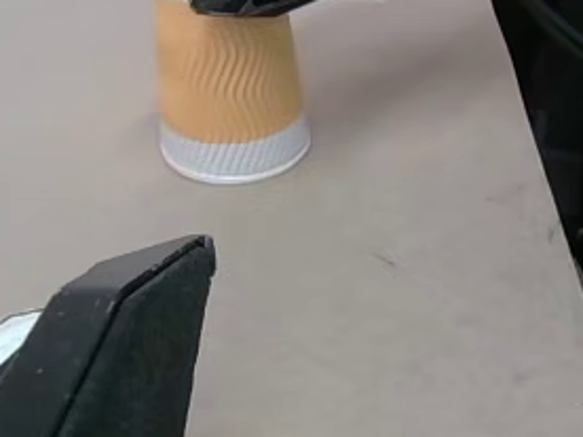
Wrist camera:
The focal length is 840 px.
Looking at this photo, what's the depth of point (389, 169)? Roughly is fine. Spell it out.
three hundred seventy-six millimetres
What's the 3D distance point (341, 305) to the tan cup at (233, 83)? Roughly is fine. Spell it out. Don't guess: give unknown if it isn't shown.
one hundred six millimetres
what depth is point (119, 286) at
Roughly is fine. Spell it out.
eighty-three millimetres
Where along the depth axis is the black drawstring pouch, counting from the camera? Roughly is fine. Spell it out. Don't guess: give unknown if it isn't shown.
unknown
